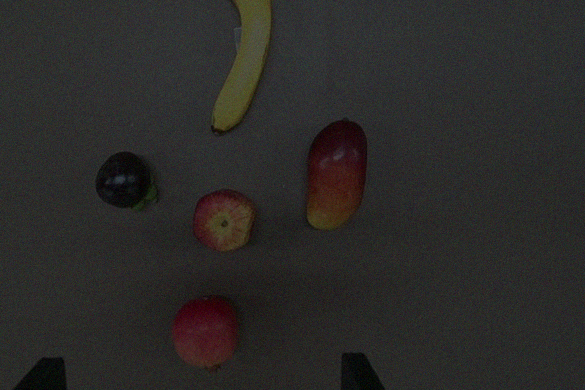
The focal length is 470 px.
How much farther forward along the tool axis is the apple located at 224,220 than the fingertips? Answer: approx. 33.2cm
